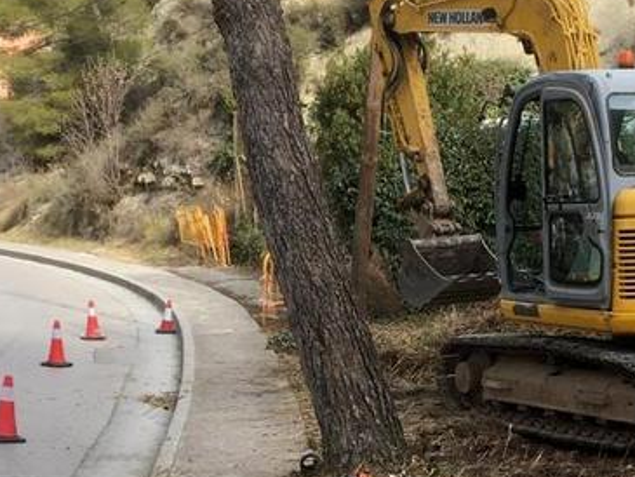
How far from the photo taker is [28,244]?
3766 centimetres

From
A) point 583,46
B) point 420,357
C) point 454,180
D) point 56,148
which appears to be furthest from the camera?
point 56,148

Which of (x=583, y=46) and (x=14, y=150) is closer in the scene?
(x=583, y=46)

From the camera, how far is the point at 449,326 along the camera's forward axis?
44.0ft

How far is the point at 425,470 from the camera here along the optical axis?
7.91 m

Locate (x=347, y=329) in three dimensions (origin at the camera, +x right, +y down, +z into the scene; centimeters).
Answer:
(18, 54, 804)

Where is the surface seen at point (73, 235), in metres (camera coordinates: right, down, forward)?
(-6.68, -0.08, 38.25)

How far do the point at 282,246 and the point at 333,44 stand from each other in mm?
27724

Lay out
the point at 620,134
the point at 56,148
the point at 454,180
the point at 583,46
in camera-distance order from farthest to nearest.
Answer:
the point at 56,148, the point at 454,180, the point at 583,46, the point at 620,134

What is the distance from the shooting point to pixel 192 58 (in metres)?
41.5

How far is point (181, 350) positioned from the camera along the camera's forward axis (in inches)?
631

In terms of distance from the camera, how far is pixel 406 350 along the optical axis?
40.8 ft

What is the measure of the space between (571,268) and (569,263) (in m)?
0.04

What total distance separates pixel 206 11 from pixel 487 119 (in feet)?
85.5

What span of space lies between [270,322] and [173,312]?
183cm

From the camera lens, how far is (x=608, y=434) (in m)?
8.23

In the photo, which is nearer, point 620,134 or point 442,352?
point 620,134

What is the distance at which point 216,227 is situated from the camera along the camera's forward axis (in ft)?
93.1

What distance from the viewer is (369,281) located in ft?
47.8

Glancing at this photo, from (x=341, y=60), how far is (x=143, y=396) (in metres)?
12.5

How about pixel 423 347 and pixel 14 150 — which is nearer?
pixel 423 347

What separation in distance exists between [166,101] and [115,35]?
4.03 meters

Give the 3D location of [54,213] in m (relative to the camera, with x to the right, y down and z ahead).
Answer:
(-7.39, -0.73, 39.23)
